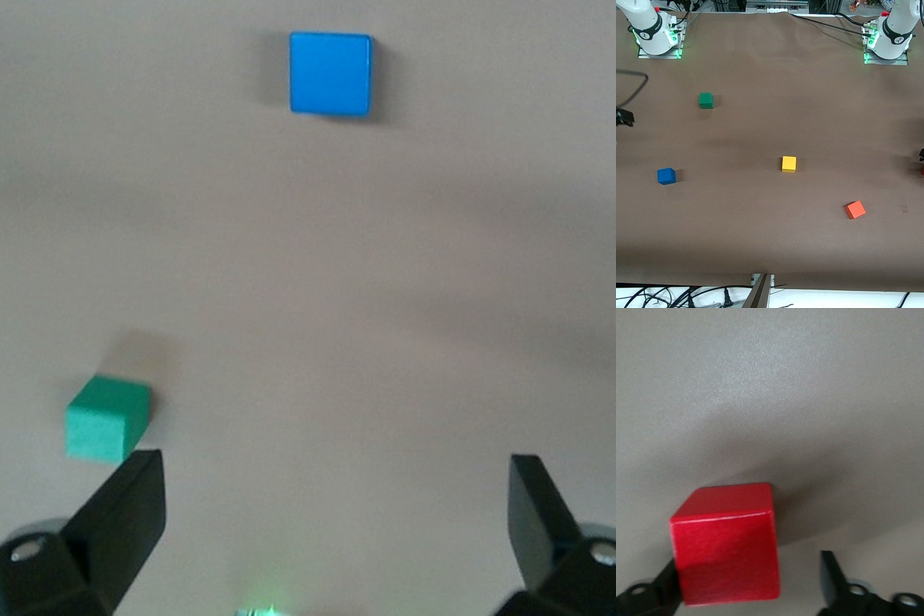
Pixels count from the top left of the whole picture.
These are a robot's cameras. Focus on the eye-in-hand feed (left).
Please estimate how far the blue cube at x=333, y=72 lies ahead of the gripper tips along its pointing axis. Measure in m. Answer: 0.219 m
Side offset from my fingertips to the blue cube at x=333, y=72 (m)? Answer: left 0.017 m
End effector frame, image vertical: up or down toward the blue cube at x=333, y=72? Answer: up
